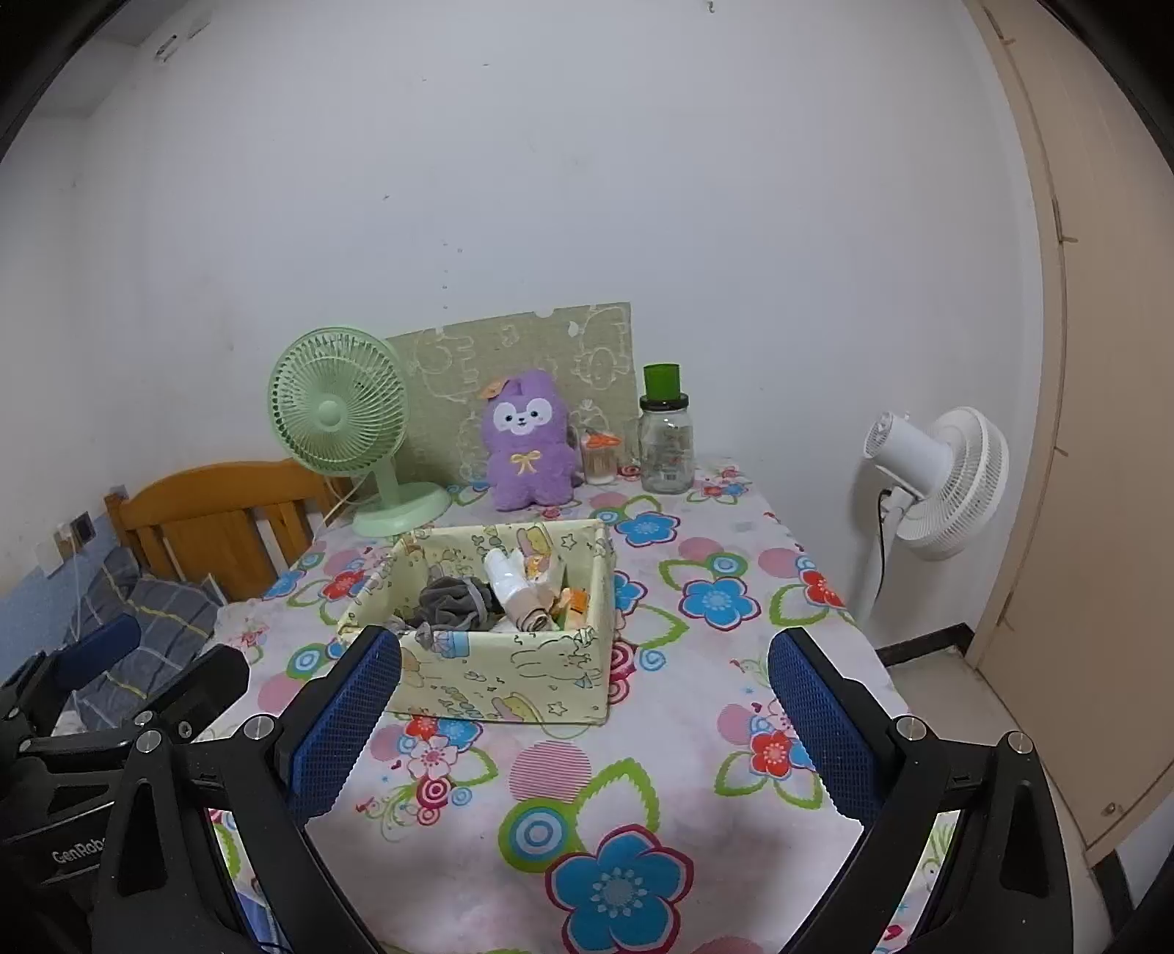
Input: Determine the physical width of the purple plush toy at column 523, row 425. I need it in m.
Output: Roughly 0.124 m.
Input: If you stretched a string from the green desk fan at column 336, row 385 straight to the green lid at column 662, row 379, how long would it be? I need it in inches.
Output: Roughly 17.3 in.
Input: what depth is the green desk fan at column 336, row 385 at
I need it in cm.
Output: Roughly 51.1 cm.
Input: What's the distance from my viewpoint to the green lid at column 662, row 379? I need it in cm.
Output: Roughly 60.0 cm.
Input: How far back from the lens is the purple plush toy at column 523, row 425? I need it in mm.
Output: Roughly 661 mm.
